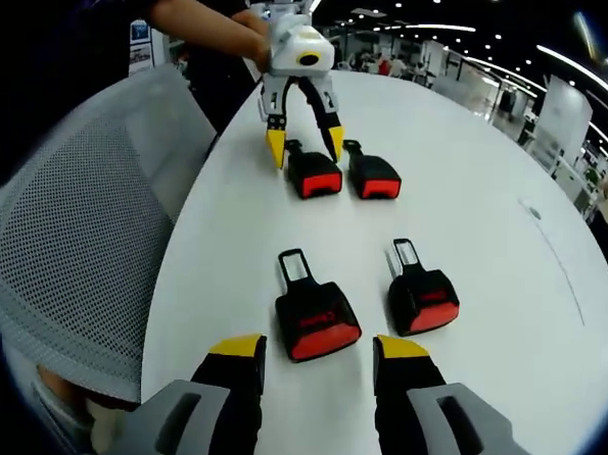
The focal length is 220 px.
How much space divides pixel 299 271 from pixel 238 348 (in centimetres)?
10.4

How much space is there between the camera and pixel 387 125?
16.81 inches

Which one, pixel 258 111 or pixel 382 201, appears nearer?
pixel 382 201

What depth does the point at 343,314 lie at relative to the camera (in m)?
0.126

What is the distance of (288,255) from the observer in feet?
0.612

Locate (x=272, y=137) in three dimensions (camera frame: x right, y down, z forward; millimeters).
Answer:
(-39, -110, 245)

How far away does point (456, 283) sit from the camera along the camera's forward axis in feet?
0.559

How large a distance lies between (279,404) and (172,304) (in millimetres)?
122

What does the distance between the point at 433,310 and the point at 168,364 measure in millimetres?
208

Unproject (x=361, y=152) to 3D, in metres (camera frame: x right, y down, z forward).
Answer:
(0.089, -0.118, 0.316)

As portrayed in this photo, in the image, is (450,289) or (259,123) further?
(259,123)

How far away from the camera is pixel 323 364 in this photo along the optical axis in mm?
131

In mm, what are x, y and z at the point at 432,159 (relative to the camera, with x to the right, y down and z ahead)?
(234, -126, 333)

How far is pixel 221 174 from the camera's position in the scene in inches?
11.15

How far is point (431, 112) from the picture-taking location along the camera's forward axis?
58.7cm

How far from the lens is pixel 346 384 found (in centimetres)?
12.0

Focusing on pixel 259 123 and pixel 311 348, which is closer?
pixel 311 348

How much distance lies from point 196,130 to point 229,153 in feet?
0.322

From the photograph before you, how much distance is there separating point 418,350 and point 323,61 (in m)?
0.292

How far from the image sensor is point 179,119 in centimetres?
30.3

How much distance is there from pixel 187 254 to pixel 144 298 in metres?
0.072

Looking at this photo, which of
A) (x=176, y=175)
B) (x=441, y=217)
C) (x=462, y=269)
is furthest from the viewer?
(x=176, y=175)

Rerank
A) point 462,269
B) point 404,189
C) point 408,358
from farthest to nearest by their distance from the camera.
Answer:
point 404,189 > point 462,269 > point 408,358
